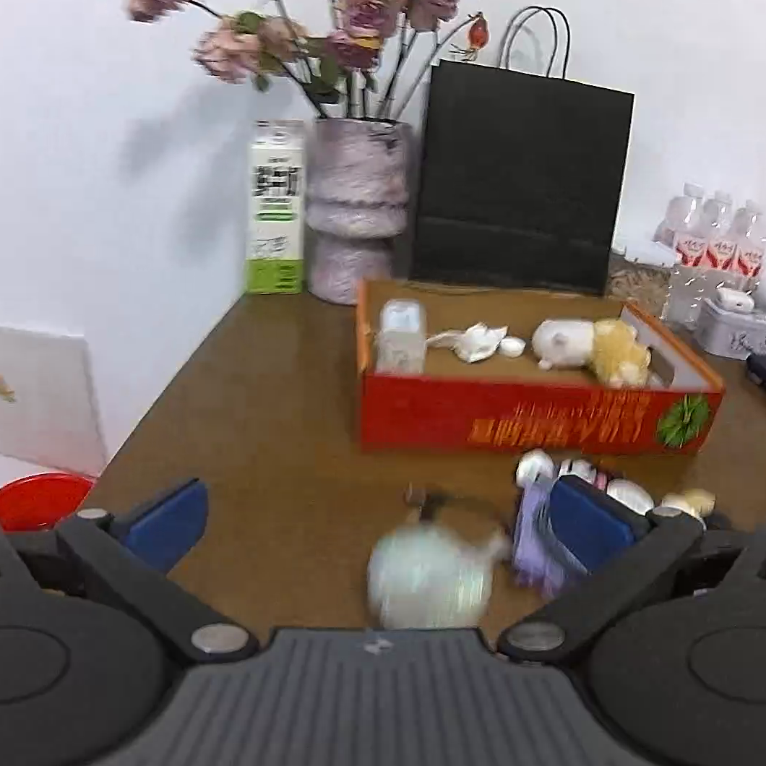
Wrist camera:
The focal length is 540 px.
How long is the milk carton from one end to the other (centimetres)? 23.2
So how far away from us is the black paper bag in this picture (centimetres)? 62.5
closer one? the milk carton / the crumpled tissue crumpled tissue
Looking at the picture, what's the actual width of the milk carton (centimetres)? 7.1
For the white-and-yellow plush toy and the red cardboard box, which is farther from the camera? white-and-yellow plush toy
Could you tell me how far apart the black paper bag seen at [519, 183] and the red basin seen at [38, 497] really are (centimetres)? 105.4
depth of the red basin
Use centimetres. 92.0
